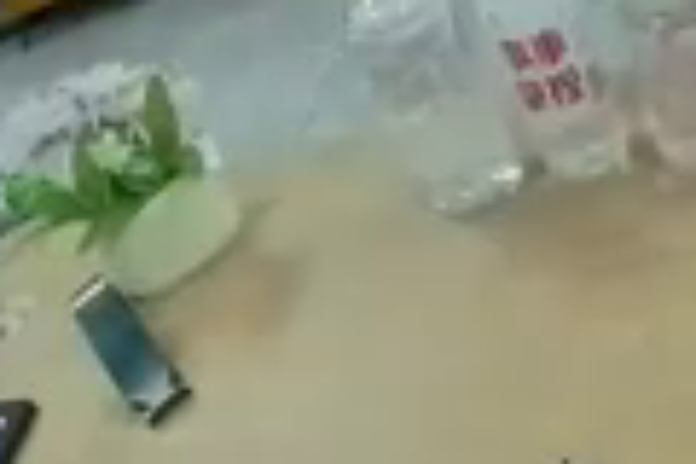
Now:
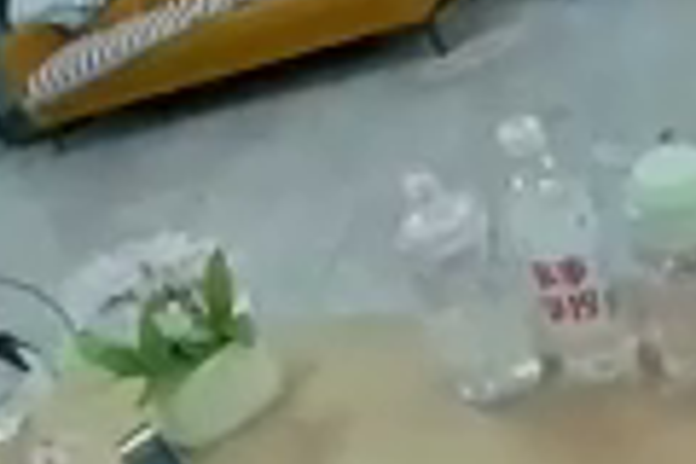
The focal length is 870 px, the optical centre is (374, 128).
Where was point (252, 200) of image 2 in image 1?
[218, 64]
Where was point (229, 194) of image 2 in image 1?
[194, 60]
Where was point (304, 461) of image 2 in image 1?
[267, 301]
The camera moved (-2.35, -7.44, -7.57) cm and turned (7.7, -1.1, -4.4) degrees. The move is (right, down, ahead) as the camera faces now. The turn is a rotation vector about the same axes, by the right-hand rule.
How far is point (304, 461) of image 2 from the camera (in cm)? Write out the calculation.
In image 1: (267, 301)
Lens distortion: too large to triangulate
Estimated depth ≈ 71.6 cm
